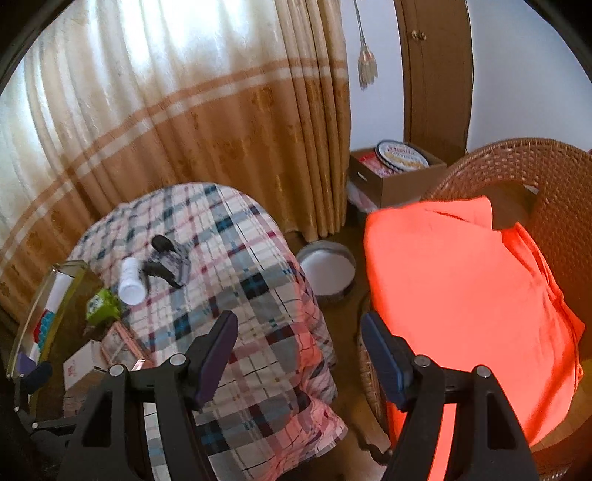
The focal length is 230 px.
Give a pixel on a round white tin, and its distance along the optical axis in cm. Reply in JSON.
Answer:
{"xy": [326, 268], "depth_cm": 92.2}

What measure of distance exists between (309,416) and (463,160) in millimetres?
476

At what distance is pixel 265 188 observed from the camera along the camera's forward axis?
81.0cm

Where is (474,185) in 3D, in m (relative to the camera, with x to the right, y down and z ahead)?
(0.360, -0.141, 0.346)

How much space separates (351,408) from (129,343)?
25.84 inches

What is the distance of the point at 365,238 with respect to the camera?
38.2 centimetres

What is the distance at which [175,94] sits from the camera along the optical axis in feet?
1.35

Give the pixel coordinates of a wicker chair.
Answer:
(537, 178)

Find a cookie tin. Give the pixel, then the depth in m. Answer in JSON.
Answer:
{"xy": [399, 165], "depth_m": 0.792}

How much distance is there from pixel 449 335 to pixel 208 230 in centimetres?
35.4

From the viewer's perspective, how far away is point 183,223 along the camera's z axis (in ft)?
0.97

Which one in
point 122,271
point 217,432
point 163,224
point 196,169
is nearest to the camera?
point 217,432

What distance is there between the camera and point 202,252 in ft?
0.80

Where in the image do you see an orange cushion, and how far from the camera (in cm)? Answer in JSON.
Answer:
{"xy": [463, 296], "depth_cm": 28.6}

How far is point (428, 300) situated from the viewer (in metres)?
0.29

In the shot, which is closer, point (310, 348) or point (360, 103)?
point (310, 348)

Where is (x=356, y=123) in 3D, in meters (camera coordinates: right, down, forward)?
(0.260, -0.582, 0.867)

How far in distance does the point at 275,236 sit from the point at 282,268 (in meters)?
0.04

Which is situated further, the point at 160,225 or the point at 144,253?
the point at 160,225

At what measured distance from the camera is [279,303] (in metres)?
0.18

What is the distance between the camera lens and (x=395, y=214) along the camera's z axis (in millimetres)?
372

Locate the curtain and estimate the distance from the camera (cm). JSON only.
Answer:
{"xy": [185, 130], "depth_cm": 49.5}
